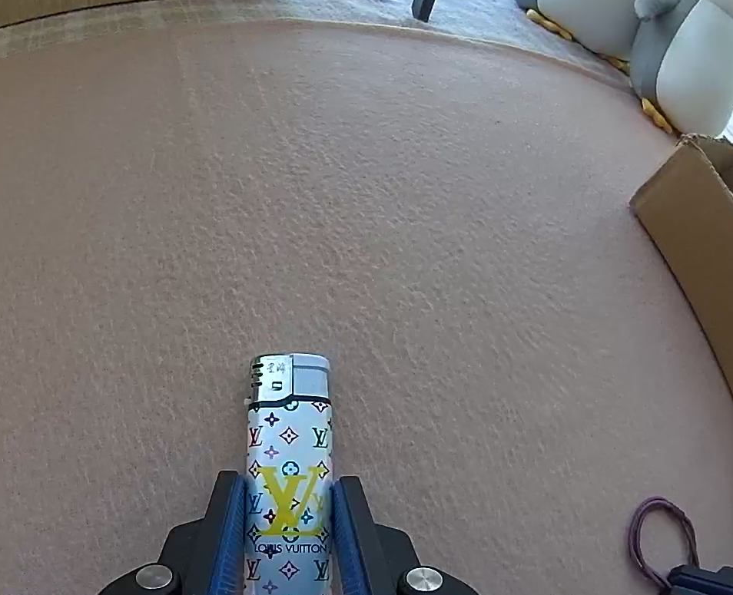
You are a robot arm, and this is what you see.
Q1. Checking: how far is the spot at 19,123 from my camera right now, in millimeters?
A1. about 163 millimeters

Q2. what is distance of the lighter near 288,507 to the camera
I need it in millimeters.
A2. about 105 millimeters

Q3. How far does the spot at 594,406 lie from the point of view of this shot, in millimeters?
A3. about 174 millimeters

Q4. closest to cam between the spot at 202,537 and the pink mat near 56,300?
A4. the spot at 202,537

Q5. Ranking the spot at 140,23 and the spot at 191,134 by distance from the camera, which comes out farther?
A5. the spot at 140,23

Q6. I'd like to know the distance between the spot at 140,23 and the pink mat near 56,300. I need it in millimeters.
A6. about 198 millimeters

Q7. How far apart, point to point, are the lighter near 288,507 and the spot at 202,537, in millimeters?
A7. about 31 millimeters

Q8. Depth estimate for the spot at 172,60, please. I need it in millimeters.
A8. about 210 millimeters

